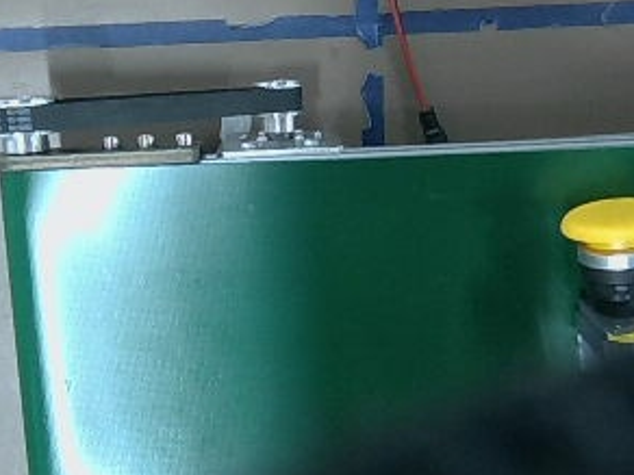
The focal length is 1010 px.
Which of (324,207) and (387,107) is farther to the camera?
(387,107)

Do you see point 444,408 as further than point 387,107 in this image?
No

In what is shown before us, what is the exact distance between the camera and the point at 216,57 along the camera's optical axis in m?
0.446

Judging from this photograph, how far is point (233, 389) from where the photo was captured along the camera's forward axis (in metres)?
0.406

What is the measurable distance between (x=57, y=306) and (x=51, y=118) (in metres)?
0.075

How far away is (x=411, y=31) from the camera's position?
0.447m

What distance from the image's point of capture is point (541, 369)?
41.0 cm

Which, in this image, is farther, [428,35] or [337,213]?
[428,35]

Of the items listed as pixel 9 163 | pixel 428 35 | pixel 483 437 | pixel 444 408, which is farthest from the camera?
pixel 428 35

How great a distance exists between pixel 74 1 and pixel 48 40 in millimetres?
21

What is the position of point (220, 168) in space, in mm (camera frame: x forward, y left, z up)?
(385, 37, 27)

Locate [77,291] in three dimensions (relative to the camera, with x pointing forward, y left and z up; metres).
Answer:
(0.395, 0.095, -0.021)

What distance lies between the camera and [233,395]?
1.335 feet

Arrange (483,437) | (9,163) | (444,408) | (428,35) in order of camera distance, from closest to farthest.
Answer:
(483,437)
(9,163)
(444,408)
(428,35)

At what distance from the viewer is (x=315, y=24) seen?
444 mm

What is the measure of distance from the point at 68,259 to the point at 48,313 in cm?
2.4

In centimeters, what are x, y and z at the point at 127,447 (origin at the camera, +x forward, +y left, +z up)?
(41.0, 7.8, -8.6)

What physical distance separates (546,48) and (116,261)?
21.2 cm

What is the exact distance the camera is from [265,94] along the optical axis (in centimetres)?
40.9

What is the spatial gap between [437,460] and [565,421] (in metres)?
0.041

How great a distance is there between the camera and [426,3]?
1.459 ft

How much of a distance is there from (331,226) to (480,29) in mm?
124

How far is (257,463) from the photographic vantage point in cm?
41.4
